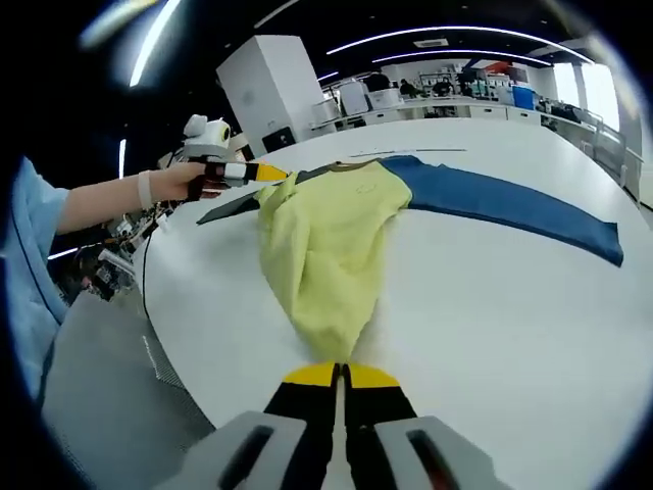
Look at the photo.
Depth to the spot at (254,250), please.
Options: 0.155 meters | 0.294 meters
0.294 meters

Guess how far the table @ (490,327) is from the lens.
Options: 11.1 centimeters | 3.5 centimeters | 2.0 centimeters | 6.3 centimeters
11.1 centimeters

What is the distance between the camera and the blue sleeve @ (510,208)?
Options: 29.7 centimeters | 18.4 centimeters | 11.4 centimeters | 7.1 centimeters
18.4 centimeters

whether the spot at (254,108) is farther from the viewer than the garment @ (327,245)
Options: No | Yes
Yes

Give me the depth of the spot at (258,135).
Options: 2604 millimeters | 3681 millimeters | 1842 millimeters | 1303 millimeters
2604 millimeters

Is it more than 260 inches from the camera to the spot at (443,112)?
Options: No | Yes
No

